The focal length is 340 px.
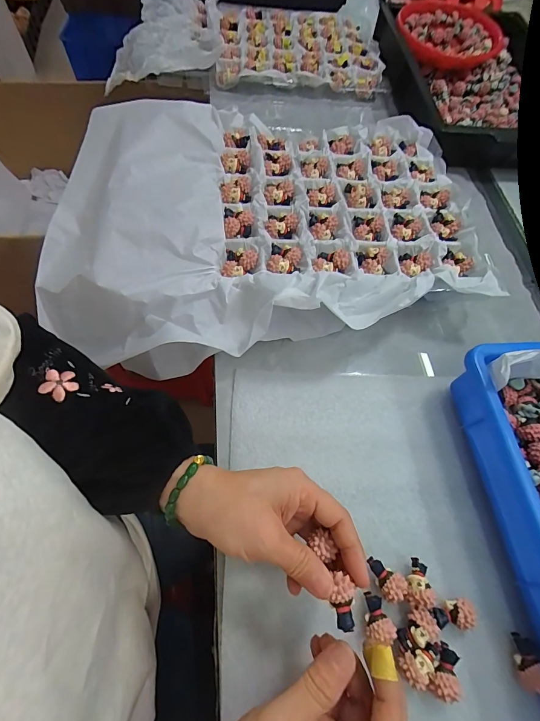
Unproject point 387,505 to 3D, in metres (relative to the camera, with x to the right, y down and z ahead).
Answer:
(0.101, 0.125, 0.296)

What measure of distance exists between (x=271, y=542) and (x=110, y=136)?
44.7cm

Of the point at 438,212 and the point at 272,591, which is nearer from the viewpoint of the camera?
the point at 272,591

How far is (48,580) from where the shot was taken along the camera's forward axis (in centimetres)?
17.2

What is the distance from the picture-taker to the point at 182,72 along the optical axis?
53.1cm

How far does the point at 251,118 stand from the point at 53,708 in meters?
0.539

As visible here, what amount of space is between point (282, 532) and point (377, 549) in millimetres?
114

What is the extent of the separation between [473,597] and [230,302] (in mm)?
312

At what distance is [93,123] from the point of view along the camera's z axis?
408mm

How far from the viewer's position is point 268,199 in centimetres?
36.5

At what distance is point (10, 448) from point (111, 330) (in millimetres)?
162

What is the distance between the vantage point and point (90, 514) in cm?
21.4

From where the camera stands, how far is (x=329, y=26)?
2.062 ft

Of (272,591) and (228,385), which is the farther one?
(228,385)

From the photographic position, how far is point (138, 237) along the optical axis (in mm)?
314

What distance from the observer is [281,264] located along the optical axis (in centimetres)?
33.2

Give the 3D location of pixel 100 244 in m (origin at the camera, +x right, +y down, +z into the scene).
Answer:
(-0.156, -0.107, 0.313)

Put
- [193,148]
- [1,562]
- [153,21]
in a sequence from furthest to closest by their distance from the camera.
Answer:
[153,21]
[193,148]
[1,562]

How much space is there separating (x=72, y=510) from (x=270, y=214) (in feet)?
1.027

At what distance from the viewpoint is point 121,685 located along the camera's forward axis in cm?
23.4

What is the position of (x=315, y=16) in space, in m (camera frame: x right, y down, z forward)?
(0.086, -0.651, 0.643)

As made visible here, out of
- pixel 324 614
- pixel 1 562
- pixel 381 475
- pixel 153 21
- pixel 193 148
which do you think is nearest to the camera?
pixel 1 562
